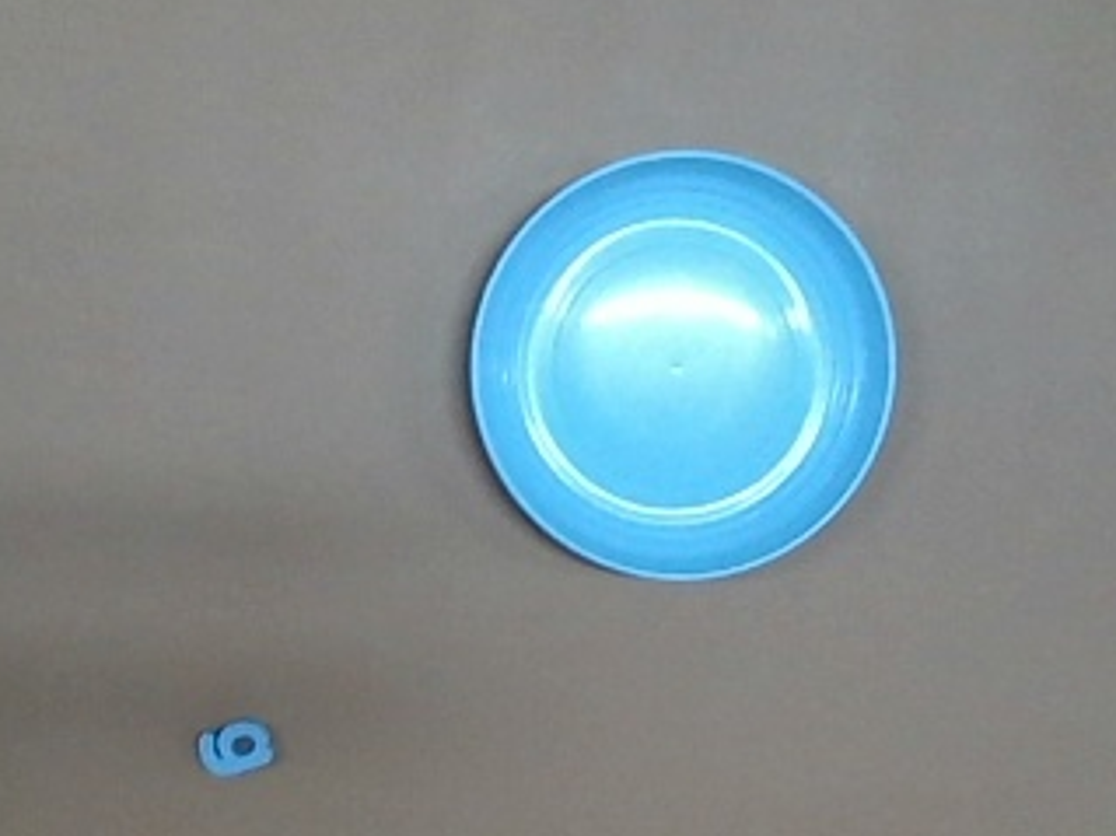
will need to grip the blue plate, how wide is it about 19.5cm
